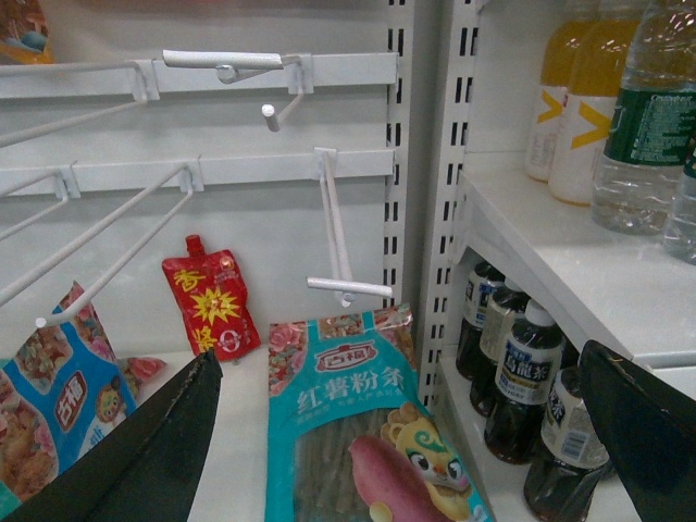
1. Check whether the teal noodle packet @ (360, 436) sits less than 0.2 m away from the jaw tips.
No.
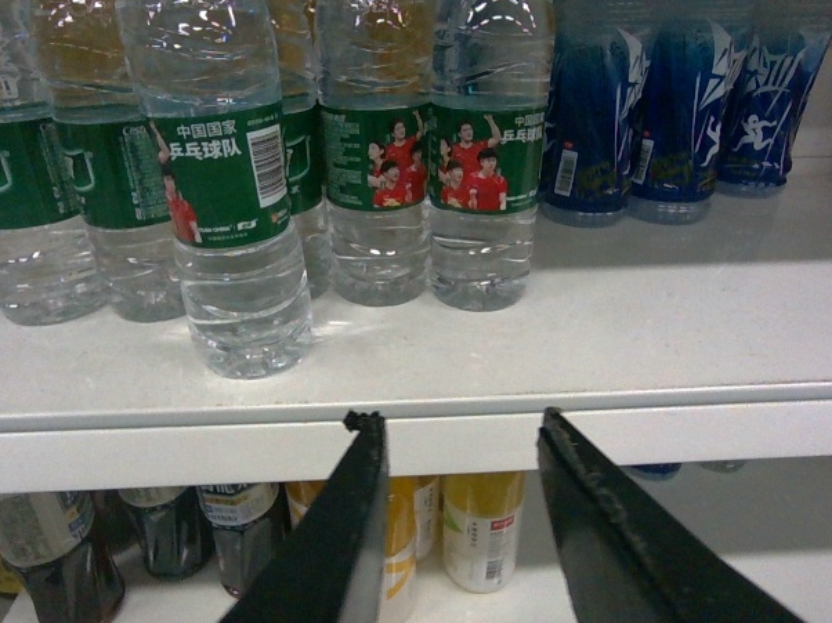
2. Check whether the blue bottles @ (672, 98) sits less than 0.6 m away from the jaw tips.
Yes.
